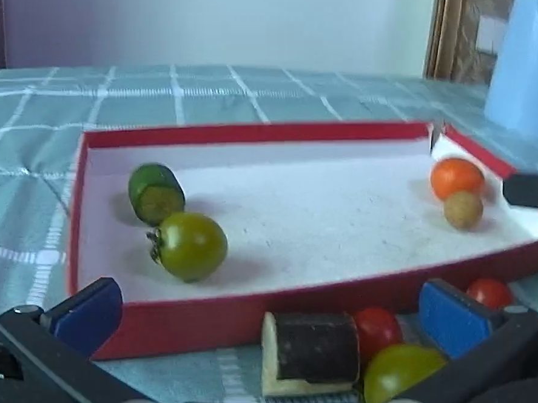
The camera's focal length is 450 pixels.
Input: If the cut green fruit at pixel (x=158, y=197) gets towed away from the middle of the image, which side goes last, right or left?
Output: right
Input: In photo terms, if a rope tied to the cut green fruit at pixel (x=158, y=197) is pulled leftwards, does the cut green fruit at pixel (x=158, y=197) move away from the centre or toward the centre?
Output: away from the centre
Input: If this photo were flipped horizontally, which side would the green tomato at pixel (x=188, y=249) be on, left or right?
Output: right
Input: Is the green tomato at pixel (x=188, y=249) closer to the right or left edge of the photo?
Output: left
